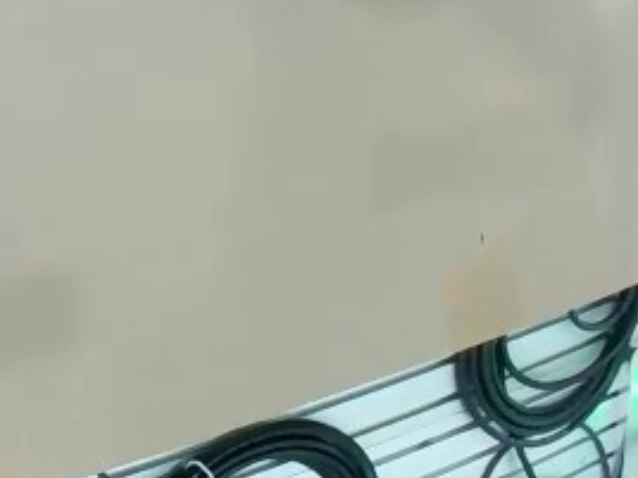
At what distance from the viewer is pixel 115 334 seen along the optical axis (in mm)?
327

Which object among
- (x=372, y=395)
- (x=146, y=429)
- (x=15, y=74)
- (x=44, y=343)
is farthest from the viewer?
(x=372, y=395)

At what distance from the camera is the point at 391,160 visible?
365 mm

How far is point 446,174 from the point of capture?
0.380m

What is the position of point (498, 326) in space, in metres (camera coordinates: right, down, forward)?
(0.089, 0.042, 0.416)

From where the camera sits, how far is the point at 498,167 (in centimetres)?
39.2

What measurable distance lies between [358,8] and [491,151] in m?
0.094

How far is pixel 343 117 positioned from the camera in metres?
0.350

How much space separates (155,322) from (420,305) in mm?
124

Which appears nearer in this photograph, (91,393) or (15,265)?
(15,265)

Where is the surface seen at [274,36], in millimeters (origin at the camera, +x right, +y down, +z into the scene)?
(-16, -79, 329)

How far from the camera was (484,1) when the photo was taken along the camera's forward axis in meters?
0.369

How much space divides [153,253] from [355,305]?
96 mm

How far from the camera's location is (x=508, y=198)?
0.400m

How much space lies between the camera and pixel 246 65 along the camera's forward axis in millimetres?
326

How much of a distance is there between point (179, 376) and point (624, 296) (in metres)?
0.436

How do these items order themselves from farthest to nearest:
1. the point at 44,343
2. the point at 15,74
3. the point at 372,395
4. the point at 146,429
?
1. the point at 372,395
2. the point at 146,429
3. the point at 44,343
4. the point at 15,74

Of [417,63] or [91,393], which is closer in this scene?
[91,393]

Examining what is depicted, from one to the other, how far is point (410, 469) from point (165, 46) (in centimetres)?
40.2

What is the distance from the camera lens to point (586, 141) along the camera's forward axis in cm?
41.5

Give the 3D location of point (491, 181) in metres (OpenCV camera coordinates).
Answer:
(0.080, -0.027, 0.393)

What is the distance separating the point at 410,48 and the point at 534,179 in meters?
0.094

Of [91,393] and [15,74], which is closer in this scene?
[15,74]
